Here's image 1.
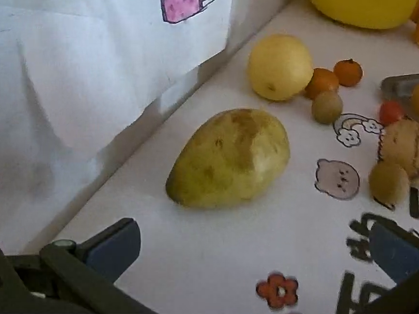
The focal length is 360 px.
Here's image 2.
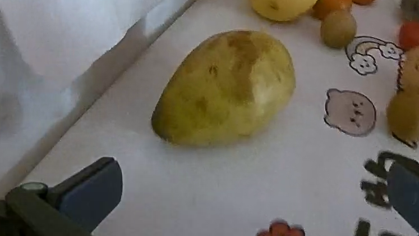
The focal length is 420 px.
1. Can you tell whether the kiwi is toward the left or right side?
right
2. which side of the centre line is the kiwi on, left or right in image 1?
right
